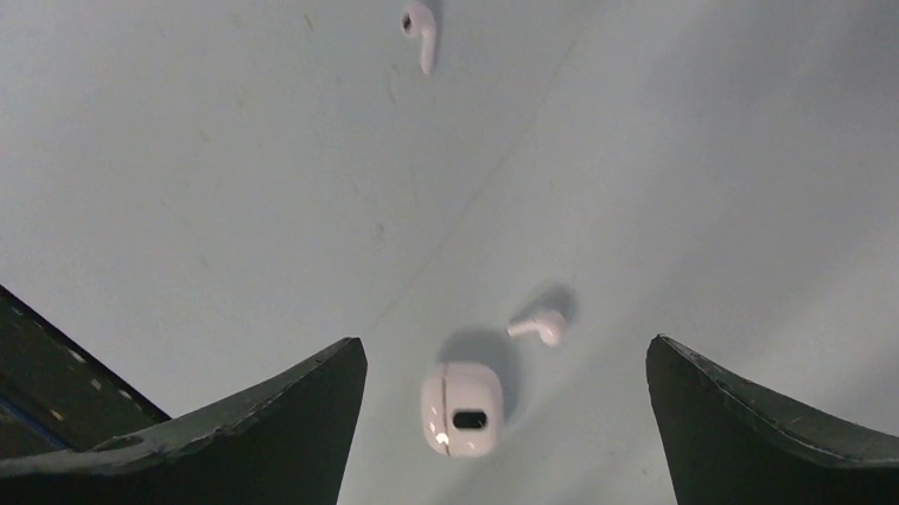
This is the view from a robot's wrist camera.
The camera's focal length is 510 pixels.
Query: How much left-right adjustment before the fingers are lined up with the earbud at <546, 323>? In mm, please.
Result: right: 21
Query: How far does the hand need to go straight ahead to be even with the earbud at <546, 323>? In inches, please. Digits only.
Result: 3.0
